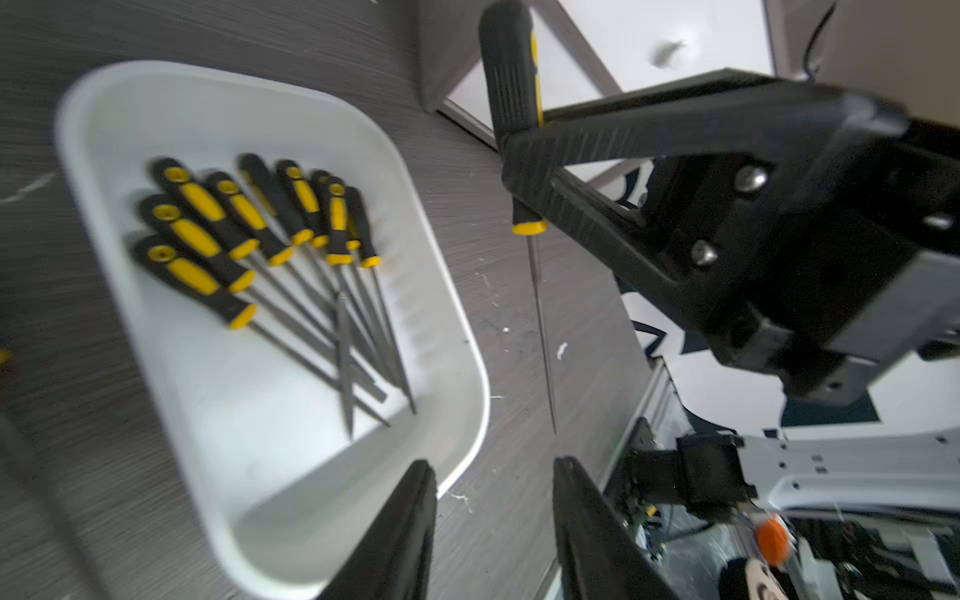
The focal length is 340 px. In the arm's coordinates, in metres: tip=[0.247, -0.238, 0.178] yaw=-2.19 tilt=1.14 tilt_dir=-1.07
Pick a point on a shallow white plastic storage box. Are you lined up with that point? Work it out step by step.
Shallow white plastic storage box: pixel (288, 488)
Spot straight below the gripper: (299, 479)
Gap right in the image ~ -0.005 m
Gap up in the image ~ -0.005 m
Image right, in the arm's axes = (cos(yaw), sin(yaw)) = (cos(-2.19), sin(-2.19)) = (-0.580, -0.814)
Image up, in the arm's axes = (-sin(yaw), cos(yaw)) = (0.814, -0.580)
Move = gap right * image right + gap up * image up = -0.005 * (-0.580, -0.814) + (-0.005) * (0.814, -0.580) = (-0.001, 0.007) m
New position = tip + move = (0.247, -0.238) + (-0.001, 0.007) = (0.246, -0.231) m
Distance to move = sqrt((-0.001)**2 + 0.007**2) = 0.007 m
Lined up (within 0.02 m)? 0.007 < 0.02, so yes
